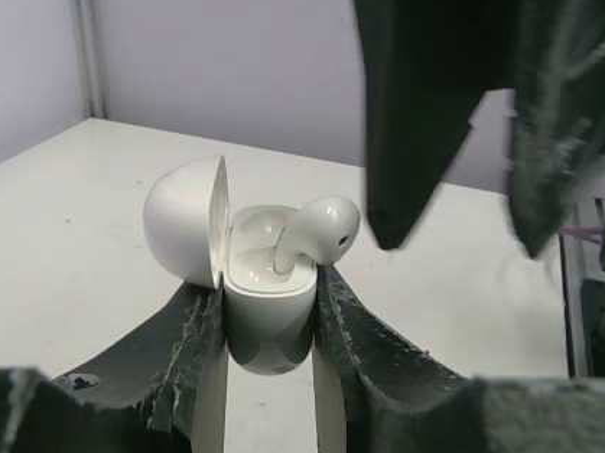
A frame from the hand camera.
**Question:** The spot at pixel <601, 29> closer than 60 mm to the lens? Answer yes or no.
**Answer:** no

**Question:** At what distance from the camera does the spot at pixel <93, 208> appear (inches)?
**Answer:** 25.6 in

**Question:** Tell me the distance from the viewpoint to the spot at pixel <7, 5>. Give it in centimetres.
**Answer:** 72.0 cm

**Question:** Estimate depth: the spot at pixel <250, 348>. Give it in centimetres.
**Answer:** 12.3 cm

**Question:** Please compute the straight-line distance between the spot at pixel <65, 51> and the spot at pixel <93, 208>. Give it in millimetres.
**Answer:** 334 mm

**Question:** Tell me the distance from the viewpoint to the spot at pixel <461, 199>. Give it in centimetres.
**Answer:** 71.3 cm

